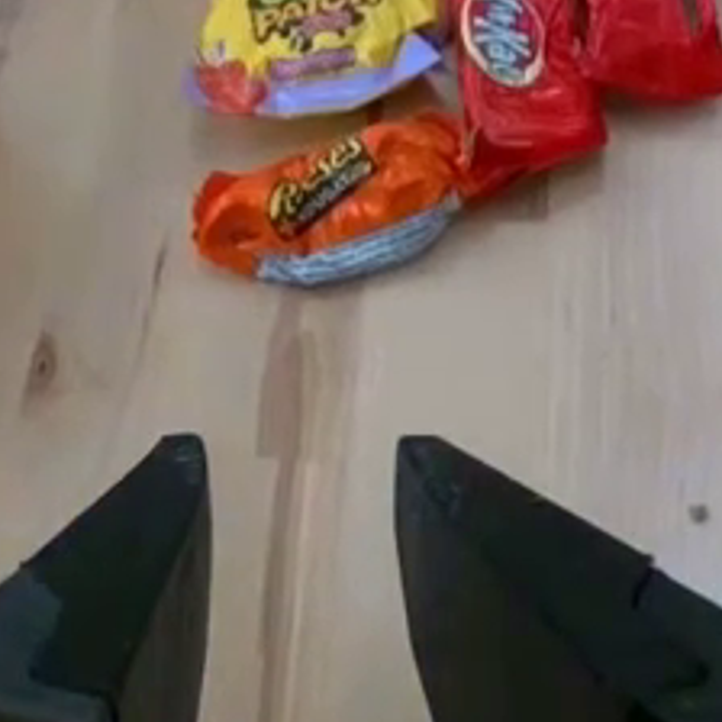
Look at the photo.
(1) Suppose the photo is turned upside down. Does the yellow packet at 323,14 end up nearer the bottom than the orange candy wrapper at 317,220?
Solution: Yes.
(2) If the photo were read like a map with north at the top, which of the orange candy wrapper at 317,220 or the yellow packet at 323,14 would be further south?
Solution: The orange candy wrapper.
